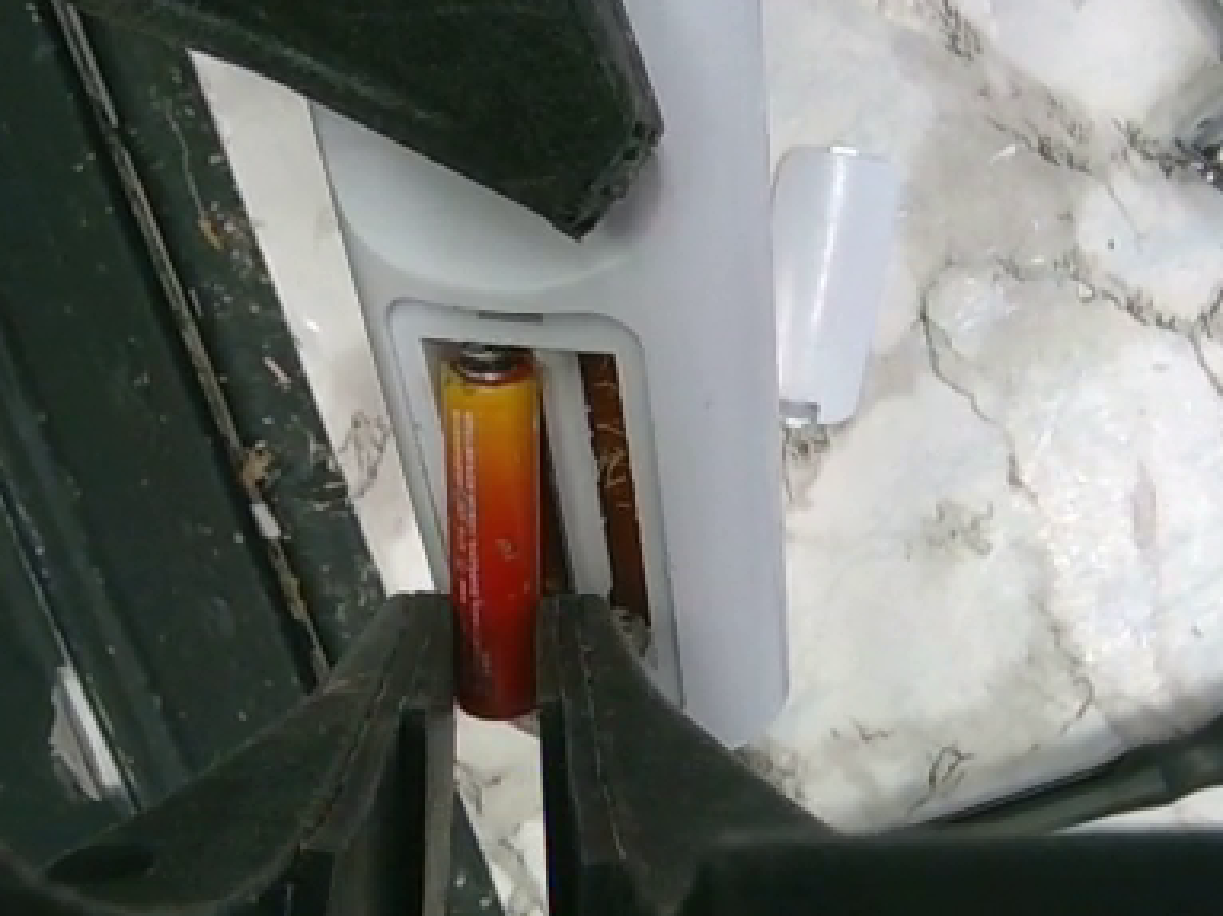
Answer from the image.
Q1. will need to grip the orange-red battery, how wide is it
A1. 10 mm

Q2. How far from the camera would you say the orange-red battery is?
a. 494 mm
b. 129 mm
c. 965 mm
d. 252 mm
A2. b

